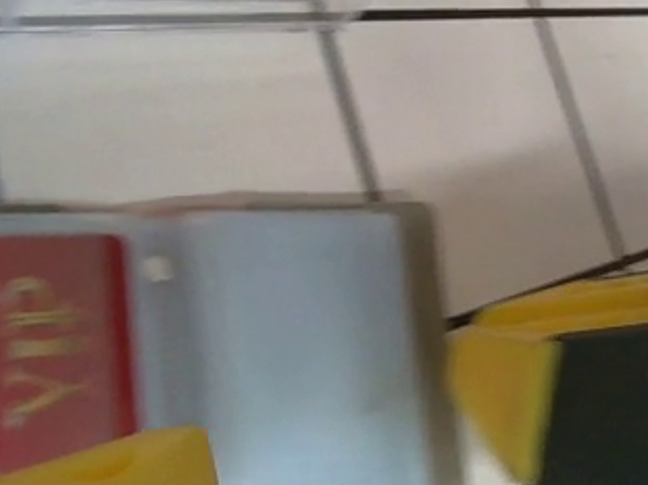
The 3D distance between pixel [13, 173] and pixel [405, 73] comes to 4.7 inches.
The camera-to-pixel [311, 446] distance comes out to 8.0 inches.
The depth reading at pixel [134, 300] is 7.5 inches.
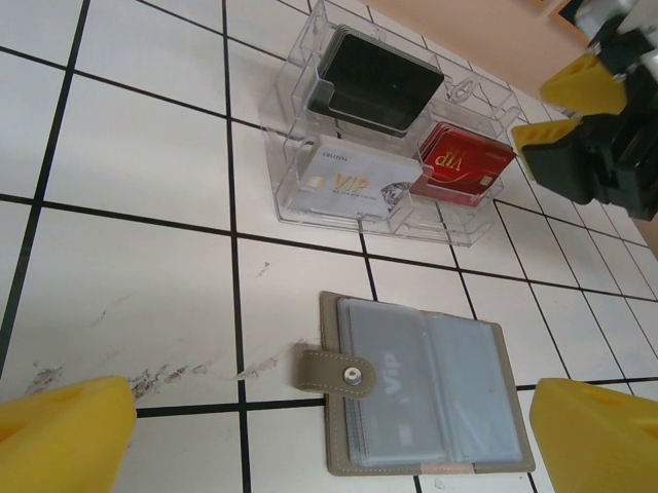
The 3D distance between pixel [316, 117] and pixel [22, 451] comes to 8.9 inches.
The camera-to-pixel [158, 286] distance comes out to 8.1 inches.
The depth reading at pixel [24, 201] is 7.6 inches.
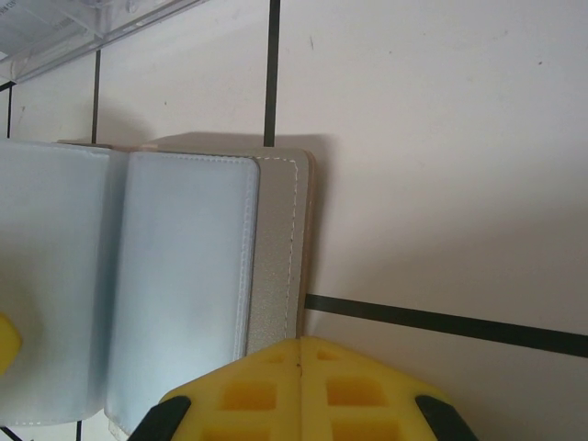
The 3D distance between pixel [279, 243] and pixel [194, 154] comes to 1.6 inches.
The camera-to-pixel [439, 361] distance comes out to 3.1 inches.
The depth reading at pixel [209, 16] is 4.8 inches.
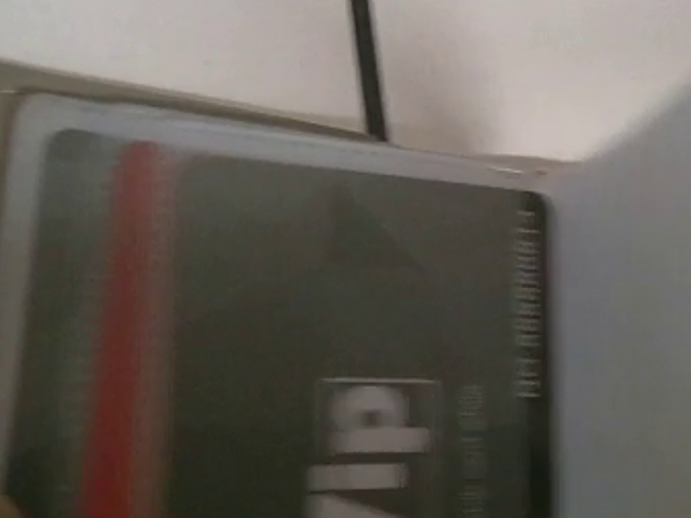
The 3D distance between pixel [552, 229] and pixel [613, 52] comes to 1.8 inches.
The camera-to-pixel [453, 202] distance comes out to 4.6 inches.
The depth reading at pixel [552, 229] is 4.8 inches.
